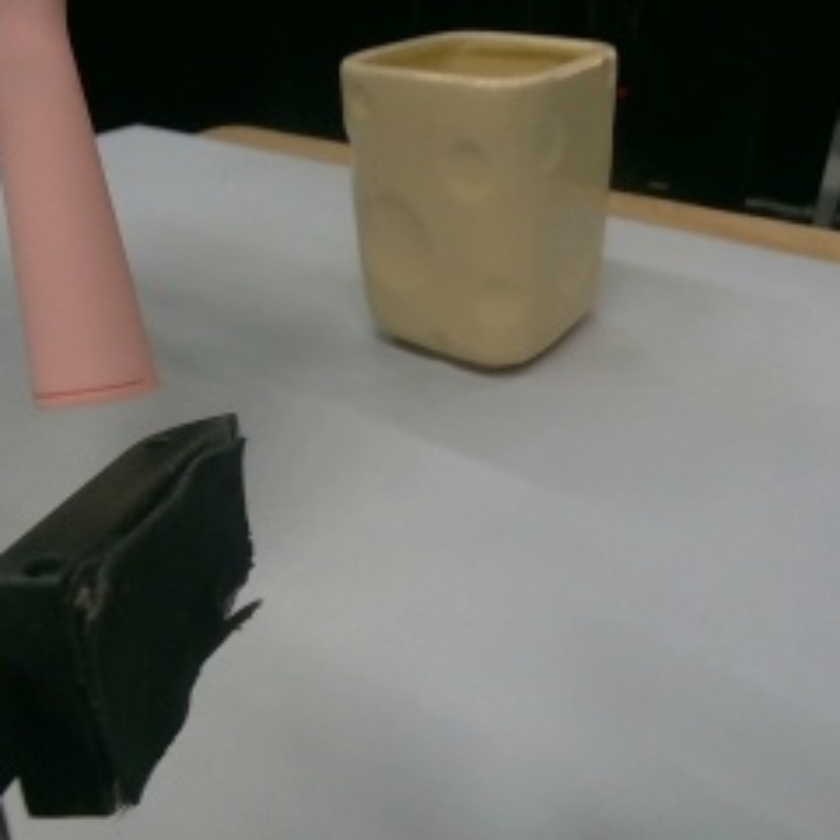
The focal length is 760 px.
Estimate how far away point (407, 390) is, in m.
0.29
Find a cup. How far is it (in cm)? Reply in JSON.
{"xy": [477, 106], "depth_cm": 24.2}
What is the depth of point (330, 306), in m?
0.36
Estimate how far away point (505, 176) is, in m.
0.25
